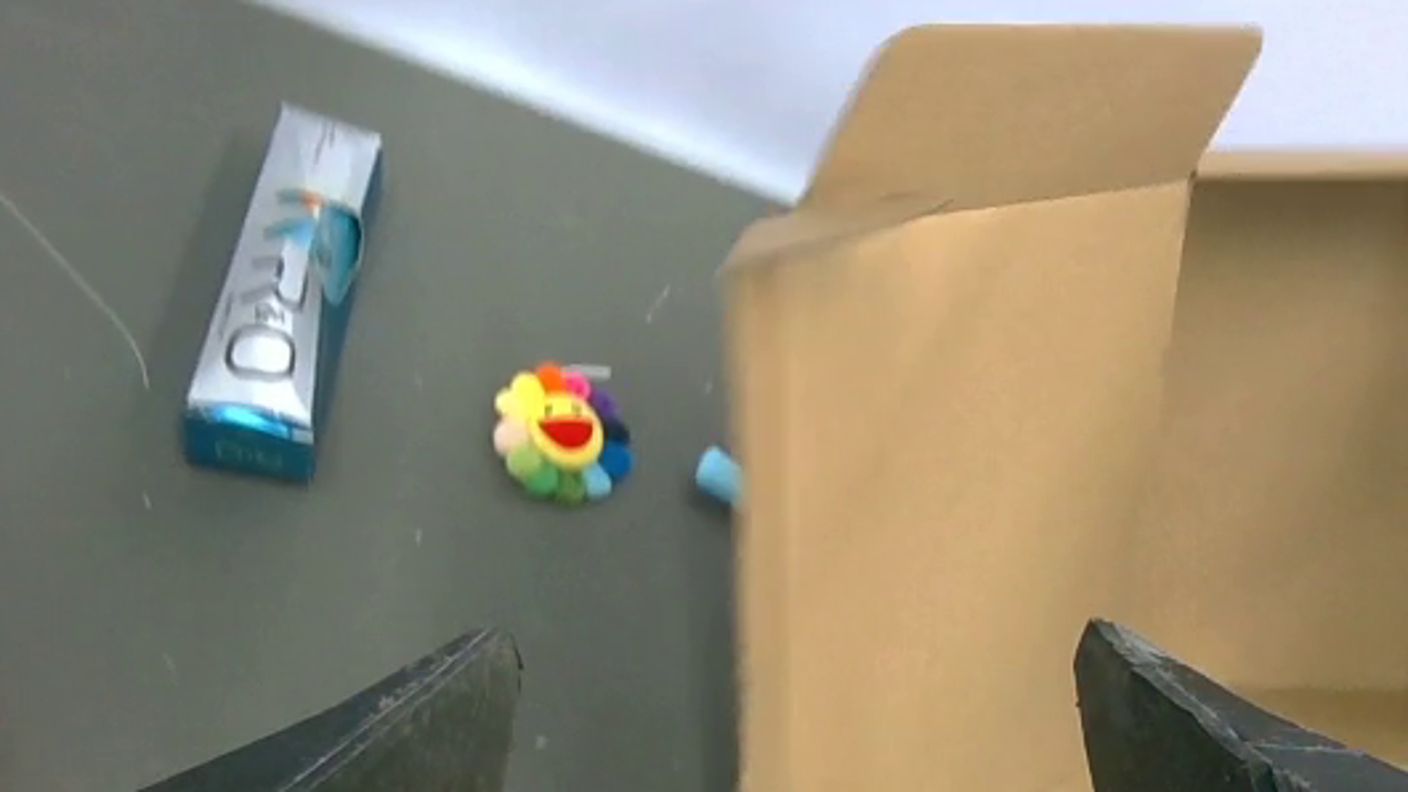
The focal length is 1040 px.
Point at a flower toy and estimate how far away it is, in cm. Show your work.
Pixel: (564, 442)
Endpoints: (508, 384), (612, 487)
Apparent span = sqrt((612 - 508)^2 + (487 - 384)^2) = 146 px
Actual span: about 7.1 cm
Depth = focal length * actual span / apparent span = 1040 * 7.1 / 146 = 50.6 cm
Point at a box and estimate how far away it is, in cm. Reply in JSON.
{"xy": [1295, 447], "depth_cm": 45.8}
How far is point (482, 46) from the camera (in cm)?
63.7
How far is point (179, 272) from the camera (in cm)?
46.2
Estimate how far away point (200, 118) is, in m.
0.51
